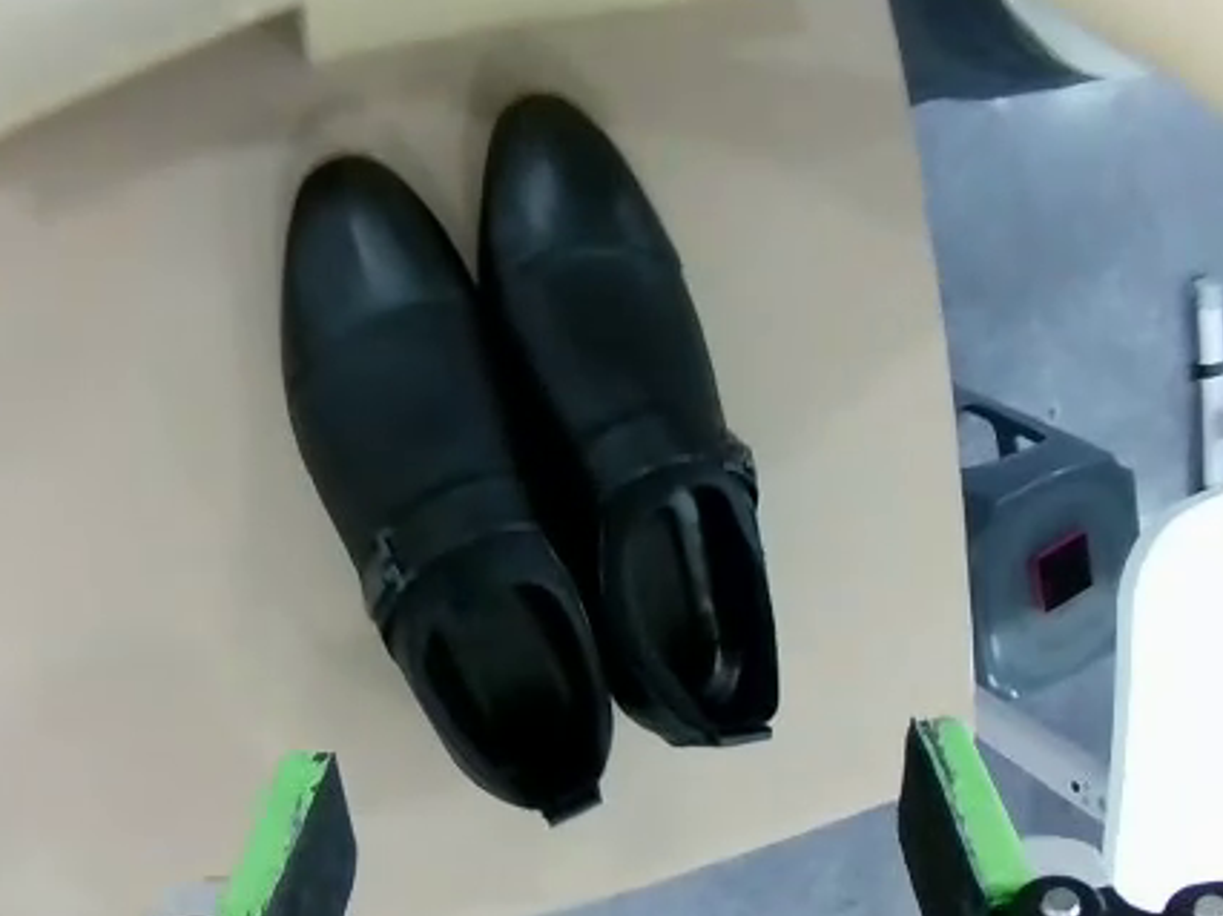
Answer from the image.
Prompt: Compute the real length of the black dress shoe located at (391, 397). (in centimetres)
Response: 25.9

